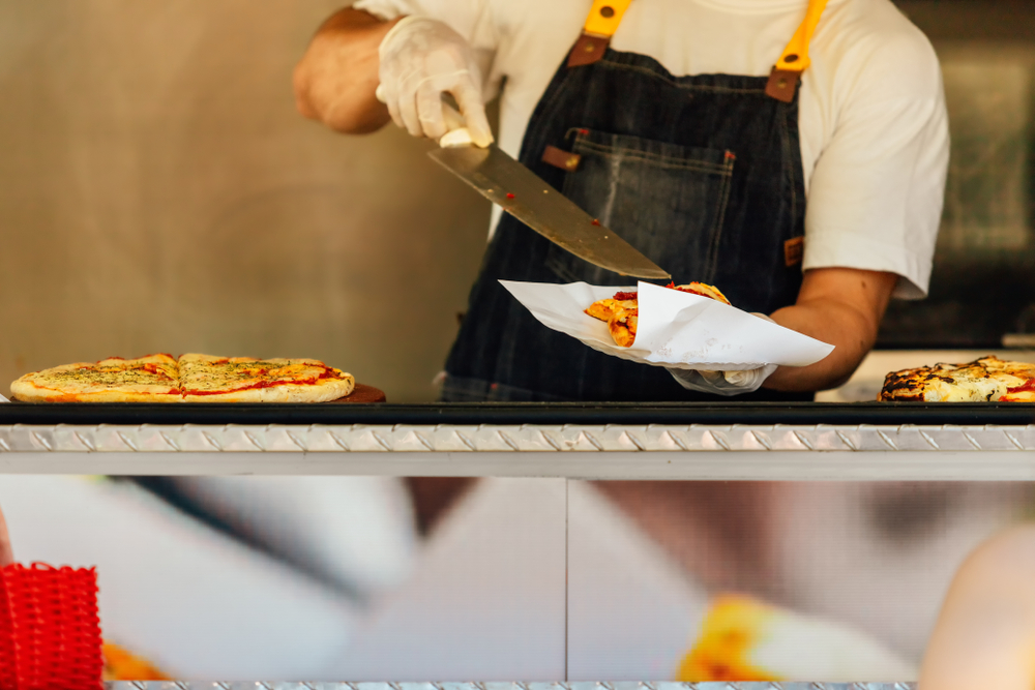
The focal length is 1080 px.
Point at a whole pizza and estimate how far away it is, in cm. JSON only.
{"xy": [184, 382], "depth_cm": 90.8}
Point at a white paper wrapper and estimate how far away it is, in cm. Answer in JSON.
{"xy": [671, 327], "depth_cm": 82.3}
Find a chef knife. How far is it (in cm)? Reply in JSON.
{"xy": [538, 204], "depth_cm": 99.4}
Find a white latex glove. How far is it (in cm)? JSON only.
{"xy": [430, 78], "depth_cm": 110.7}
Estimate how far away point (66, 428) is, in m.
0.753
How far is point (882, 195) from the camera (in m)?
1.249
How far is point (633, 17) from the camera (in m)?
1.337
